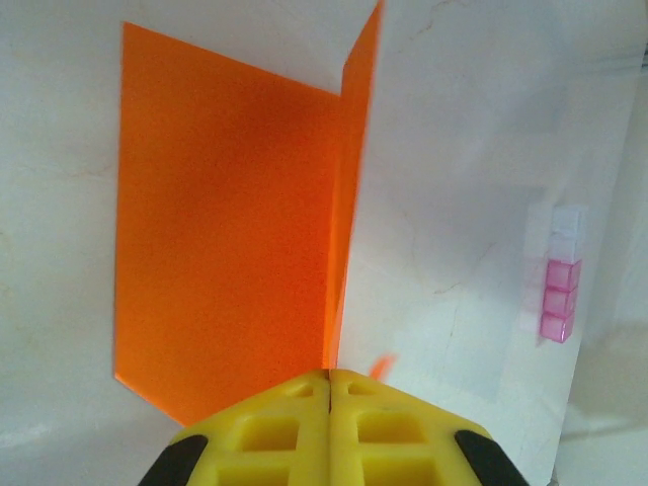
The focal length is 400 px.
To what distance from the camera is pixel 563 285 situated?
15.85 inches

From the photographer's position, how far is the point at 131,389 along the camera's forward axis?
12.0cm

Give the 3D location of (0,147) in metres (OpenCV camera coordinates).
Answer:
(-0.074, -0.022, 0.091)

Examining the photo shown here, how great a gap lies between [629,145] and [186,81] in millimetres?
757

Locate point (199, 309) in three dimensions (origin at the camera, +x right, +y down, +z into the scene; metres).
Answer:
(-0.041, 0.022, 0.132)

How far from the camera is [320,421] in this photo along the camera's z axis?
68mm

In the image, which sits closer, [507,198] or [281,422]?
[281,422]

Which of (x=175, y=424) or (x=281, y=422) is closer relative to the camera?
(x=281, y=422)

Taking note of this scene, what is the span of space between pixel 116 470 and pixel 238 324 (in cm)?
5.7

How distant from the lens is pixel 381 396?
0.08 m

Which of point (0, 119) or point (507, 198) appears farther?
point (507, 198)

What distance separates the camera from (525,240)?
0.35 metres

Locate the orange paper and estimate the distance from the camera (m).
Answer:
(223, 233), 0.133 m

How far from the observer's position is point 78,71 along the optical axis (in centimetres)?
9.9

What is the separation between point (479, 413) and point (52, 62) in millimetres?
359

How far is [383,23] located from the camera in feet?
0.58

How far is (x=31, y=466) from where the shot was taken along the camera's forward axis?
0.342ft

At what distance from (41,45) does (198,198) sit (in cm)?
5.4
